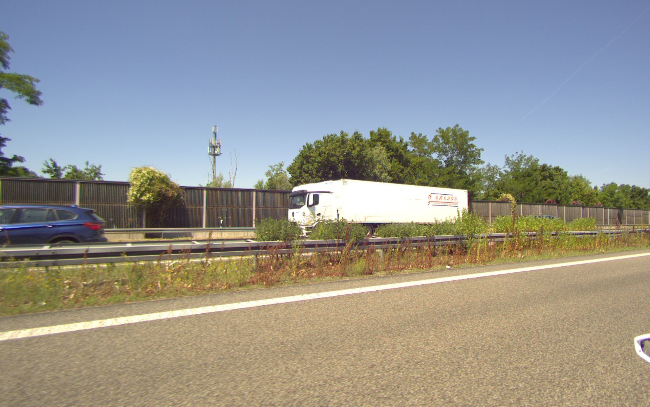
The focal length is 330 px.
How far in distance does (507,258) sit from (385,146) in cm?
3152

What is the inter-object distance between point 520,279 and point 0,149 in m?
34.3

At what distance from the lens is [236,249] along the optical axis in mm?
7679

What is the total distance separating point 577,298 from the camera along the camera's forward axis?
19.1 feet

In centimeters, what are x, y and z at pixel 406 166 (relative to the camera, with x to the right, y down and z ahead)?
(929, -448, 3943)

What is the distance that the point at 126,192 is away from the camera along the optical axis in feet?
75.9

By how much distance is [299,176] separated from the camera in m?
34.9

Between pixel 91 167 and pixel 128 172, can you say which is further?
pixel 91 167

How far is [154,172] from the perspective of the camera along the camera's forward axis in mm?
23893

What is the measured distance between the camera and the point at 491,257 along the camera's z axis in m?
10.3

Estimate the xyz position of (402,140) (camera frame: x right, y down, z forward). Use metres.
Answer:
(9.09, -7.55, 40.26)

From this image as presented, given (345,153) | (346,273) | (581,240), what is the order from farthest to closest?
(345,153) > (581,240) > (346,273)

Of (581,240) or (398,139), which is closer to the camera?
(581,240)

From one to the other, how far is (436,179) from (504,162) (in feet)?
79.3

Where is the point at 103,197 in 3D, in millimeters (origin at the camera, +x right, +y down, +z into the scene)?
(-15282, -538, 22761)

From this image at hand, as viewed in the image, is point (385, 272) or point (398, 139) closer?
point (385, 272)

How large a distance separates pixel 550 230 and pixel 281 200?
2046 centimetres

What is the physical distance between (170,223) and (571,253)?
1381 centimetres

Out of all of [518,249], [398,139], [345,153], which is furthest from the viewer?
[398,139]

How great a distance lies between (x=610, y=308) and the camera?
5226mm

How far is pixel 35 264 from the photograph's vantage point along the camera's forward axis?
583cm

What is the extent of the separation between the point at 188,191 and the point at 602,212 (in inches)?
2903

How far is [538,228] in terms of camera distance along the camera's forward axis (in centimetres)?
1250
